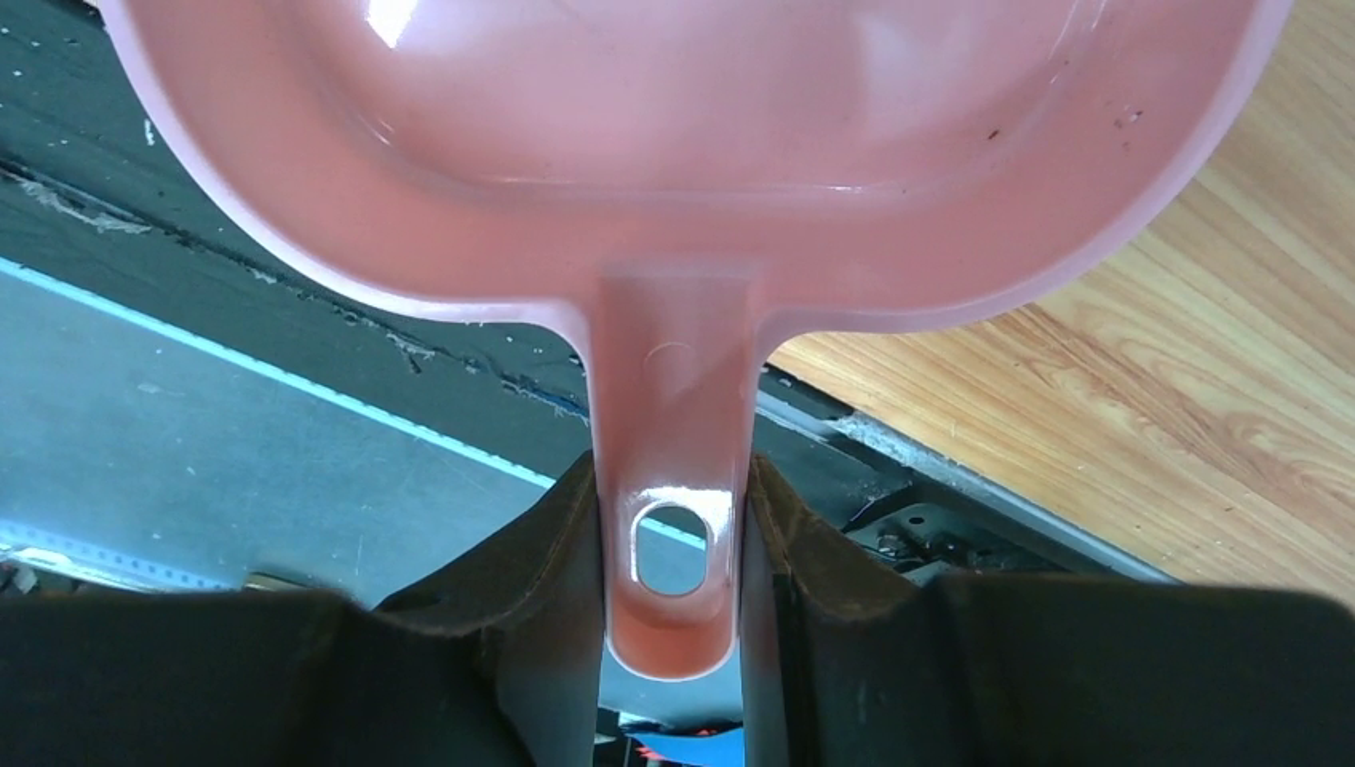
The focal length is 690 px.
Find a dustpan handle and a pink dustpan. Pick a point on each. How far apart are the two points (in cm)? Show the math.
Dustpan handle: pixel (675, 363), depth ≈ 10.9 cm
Pink dustpan: pixel (689, 179), depth ≈ 11.7 cm
Offset across the image ≈ 3.2 cm
Depth offset = 11.7 − 10.9 = 0.8 cm
Total distance = √(offset across the image² + depth offset²) = √(3.2² + 0.8²) = 3.3 cm
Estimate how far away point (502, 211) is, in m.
0.113
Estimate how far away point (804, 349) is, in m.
0.219
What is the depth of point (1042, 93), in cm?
10.2
